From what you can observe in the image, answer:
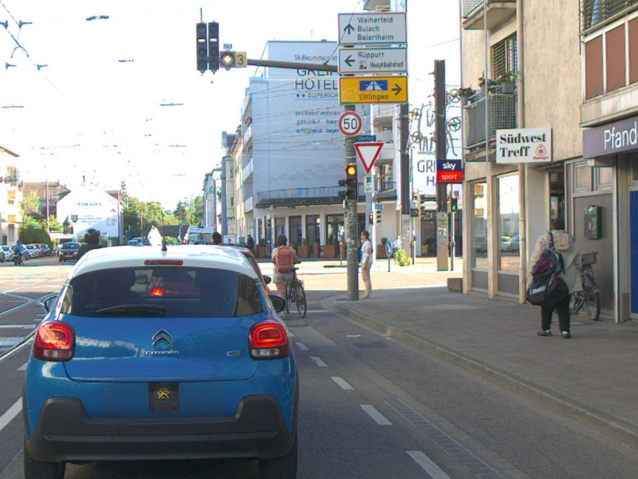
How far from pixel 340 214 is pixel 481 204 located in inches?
1843

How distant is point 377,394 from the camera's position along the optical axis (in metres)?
10.0

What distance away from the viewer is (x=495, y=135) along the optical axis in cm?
1943

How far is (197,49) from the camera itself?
22.8m

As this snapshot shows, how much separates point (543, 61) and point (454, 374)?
9031mm

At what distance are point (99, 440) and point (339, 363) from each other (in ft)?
24.2

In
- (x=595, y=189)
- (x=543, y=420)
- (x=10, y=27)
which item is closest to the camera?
(x=543, y=420)

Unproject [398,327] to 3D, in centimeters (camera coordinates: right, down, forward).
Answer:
(128, 136, 1561)

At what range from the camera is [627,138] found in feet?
45.5

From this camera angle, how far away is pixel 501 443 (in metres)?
7.50

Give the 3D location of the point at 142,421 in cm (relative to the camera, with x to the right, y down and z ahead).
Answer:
(-100, 98, 537)

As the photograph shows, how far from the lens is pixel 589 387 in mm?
9248

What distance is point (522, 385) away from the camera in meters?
9.83

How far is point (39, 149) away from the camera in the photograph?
40.2 metres

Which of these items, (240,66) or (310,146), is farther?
(310,146)

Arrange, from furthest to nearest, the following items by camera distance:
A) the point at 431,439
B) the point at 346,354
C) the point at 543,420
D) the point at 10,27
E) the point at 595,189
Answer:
the point at 10,27 → the point at 595,189 → the point at 346,354 → the point at 543,420 → the point at 431,439

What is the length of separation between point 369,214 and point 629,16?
45.3 m

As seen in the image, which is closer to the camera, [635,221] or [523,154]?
[635,221]

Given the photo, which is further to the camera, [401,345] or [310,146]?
[310,146]

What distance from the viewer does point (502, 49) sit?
21408mm

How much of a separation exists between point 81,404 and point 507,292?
53.5 ft

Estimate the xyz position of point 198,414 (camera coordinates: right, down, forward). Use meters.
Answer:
(-0.69, 0.96, 5.45)

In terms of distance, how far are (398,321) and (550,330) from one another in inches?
139
